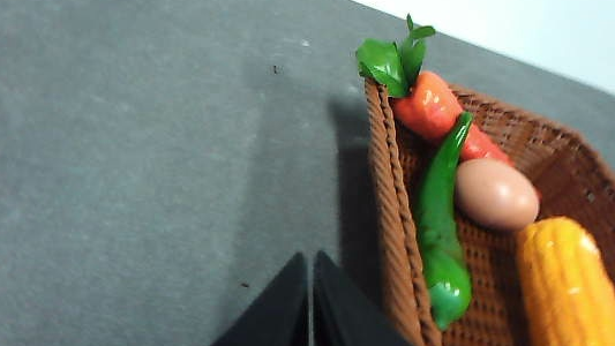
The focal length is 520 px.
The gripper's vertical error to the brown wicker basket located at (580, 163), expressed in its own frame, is 0.091 m down.
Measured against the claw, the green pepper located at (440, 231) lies right.
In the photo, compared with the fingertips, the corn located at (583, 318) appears lower.
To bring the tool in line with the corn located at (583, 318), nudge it right.
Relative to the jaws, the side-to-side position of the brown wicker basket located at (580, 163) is 0.211 m to the right.
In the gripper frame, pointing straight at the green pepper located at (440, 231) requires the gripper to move down.
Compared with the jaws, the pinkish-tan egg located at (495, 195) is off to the right.
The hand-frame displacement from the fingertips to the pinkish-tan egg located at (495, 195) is 0.120 m to the right, 0.084 m down and 0.205 m forward.
